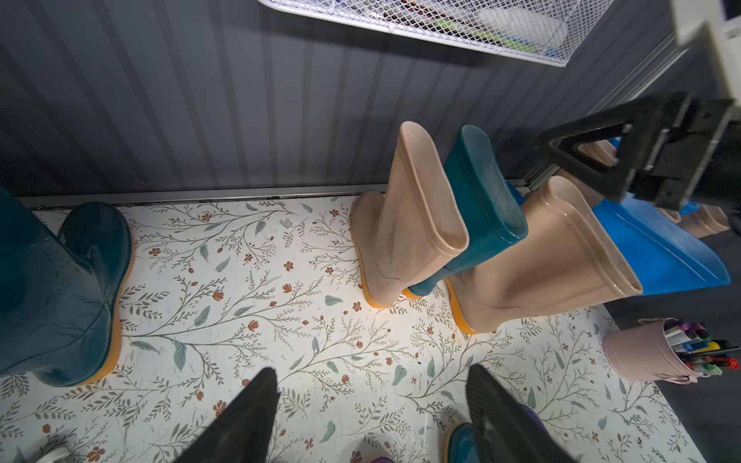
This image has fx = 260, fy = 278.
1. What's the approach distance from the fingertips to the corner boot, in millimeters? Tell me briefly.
About 141 mm.
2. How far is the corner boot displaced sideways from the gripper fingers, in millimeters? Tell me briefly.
About 305 mm to the left.
